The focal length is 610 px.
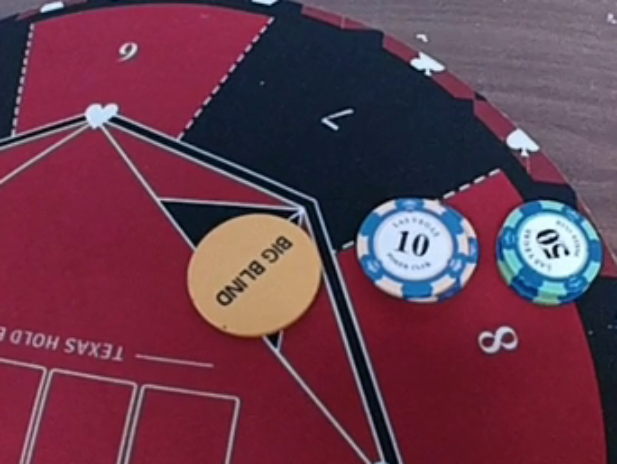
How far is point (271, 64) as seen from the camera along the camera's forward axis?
0.281 m

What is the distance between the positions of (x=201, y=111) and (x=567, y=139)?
0.534 feet

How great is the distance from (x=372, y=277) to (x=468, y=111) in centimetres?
9.7

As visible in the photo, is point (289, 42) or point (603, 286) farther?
point (289, 42)

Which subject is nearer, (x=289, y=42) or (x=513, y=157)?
(x=513, y=157)

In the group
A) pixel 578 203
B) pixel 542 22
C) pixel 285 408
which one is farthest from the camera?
pixel 542 22

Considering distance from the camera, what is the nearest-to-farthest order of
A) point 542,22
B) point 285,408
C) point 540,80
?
1. point 285,408
2. point 540,80
3. point 542,22

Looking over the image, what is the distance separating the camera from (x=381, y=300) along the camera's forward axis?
215 millimetres

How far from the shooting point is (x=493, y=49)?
285 millimetres

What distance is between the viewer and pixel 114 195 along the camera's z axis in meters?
0.247

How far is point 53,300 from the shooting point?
22.3 cm

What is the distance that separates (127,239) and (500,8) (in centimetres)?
22.2

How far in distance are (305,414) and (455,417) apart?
0.050m

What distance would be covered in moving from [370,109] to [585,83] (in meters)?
0.109

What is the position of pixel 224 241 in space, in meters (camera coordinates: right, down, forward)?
(-0.031, 0.003, 0.228)

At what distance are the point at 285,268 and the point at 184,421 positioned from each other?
0.065 meters

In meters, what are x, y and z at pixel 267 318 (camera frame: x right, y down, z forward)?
(-0.014, 0.030, 0.211)

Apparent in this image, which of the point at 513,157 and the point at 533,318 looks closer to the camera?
the point at 533,318

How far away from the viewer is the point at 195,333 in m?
0.213

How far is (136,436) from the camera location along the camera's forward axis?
19.4 centimetres

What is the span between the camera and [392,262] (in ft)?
0.695

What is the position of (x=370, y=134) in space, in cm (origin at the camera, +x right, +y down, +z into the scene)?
(2.6, -4.1, 25.5)

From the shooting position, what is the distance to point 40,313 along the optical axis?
220 mm
